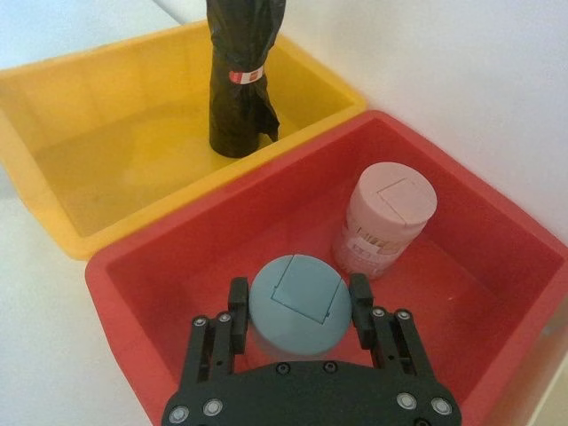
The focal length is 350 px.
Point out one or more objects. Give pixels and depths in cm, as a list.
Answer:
- red bin (161, 267): 20.8 cm
- grey-blue jar (301, 304): 15.9 cm
- pink jar (386, 223): 19.9 cm

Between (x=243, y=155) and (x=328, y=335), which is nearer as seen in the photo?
(x=328, y=335)

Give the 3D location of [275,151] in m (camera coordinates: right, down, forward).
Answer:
(-0.007, -0.041, 0.234)

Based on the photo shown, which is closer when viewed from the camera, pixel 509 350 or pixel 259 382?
pixel 259 382

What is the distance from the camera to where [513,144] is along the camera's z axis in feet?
0.734

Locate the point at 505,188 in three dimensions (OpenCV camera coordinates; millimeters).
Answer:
(153, -17, 240)

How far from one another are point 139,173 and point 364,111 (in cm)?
19.1

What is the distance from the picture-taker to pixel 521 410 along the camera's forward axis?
0.160 meters

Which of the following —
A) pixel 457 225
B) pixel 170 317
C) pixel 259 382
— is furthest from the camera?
pixel 457 225

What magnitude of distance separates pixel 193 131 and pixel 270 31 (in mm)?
135

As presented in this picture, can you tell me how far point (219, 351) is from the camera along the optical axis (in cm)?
13.5

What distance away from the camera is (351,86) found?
297 millimetres

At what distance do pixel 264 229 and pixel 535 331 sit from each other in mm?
179

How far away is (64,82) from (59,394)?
0.730 feet

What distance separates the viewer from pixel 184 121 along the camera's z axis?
331 mm

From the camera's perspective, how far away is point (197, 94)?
0.350m

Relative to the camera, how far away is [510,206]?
23.3cm

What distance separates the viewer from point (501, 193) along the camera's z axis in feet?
0.799
